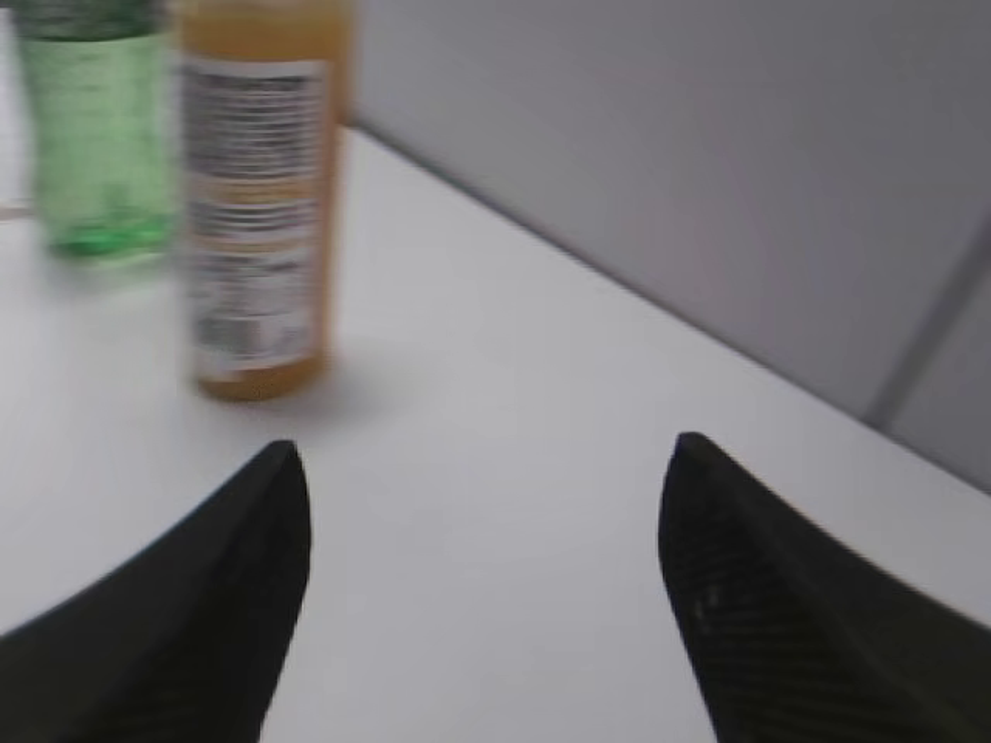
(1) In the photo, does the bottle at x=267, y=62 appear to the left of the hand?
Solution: Yes.
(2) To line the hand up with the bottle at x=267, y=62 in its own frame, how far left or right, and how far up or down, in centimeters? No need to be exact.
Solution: 6 cm left and 6 cm up.
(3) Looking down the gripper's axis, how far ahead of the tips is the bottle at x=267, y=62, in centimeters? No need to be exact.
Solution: 13 cm.
